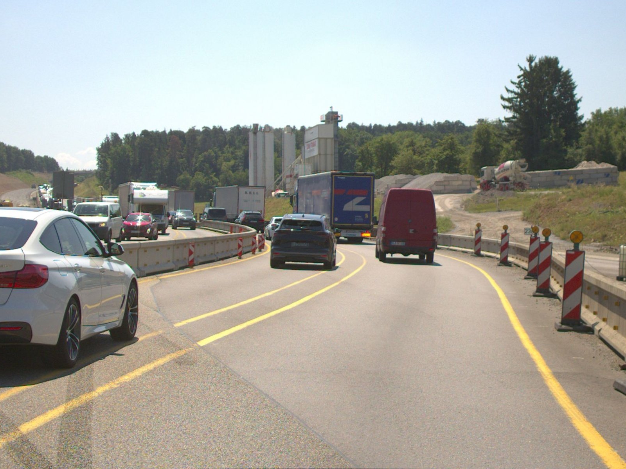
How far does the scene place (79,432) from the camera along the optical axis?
29.8ft

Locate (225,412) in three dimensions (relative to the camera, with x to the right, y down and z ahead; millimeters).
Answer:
(-661, 1331, 10093)

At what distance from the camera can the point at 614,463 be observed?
8647 millimetres

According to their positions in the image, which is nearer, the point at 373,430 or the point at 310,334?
the point at 373,430

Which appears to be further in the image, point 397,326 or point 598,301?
point 598,301

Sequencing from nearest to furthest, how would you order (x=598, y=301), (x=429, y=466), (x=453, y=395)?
(x=429, y=466)
(x=453, y=395)
(x=598, y=301)

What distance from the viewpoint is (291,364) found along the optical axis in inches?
527

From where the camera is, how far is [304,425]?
377 inches

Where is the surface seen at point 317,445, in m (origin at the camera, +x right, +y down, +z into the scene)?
(0.03, 1.36, 8.70)

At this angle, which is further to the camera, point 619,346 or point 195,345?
point 619,346

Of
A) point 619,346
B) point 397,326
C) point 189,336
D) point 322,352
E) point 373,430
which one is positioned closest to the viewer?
point 373,430

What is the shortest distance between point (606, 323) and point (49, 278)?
402 inches

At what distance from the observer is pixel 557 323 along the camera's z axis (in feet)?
69.2

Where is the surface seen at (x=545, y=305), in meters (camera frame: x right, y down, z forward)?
(4.43, 1.35, 25.50)

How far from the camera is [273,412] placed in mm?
10066

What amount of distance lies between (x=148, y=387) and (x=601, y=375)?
501cm

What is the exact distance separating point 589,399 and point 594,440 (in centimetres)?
239

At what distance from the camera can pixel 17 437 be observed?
875 centimetres

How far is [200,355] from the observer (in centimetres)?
1406

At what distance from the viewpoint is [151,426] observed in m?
9.45

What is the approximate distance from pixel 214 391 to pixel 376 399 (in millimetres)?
1356

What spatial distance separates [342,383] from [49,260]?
2.83 meters

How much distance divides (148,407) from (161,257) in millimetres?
21970
